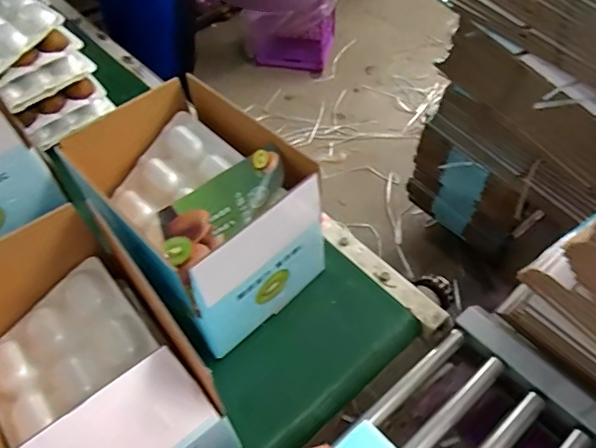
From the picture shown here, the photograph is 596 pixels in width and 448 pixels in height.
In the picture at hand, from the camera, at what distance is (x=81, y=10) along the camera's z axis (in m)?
2.422

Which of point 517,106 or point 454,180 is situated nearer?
point 517,106

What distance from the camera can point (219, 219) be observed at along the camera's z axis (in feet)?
2.257

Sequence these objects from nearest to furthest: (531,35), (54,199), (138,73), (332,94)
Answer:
(54,199) < (531,35) < (138,73) < (332,94)

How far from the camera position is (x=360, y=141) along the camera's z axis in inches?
77.32

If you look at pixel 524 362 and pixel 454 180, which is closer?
pixel 524 362

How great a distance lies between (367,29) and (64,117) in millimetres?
1974

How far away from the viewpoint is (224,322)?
0.694m

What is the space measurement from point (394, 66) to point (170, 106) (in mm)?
1687

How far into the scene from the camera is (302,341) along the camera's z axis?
30.54 inches

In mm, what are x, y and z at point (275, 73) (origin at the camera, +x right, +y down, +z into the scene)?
(-96, -657, 2164)

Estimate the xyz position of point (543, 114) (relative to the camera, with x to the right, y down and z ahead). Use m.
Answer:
(0.494, -0.221, 1.005)

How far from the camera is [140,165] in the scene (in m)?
0.775

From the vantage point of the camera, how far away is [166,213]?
727 mm

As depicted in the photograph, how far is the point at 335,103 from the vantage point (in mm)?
2051

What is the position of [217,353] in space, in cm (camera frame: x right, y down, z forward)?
(-11.9, 19.2, 73.9)

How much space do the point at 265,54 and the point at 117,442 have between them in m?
1.934

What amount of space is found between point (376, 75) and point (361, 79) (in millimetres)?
93

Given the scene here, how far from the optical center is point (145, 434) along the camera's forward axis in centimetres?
52.8

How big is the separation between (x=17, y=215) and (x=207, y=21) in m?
1.756

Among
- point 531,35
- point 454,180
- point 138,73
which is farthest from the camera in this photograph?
point 454,180

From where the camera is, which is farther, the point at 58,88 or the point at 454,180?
the point at 454,180

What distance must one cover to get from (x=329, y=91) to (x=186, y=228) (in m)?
1.514
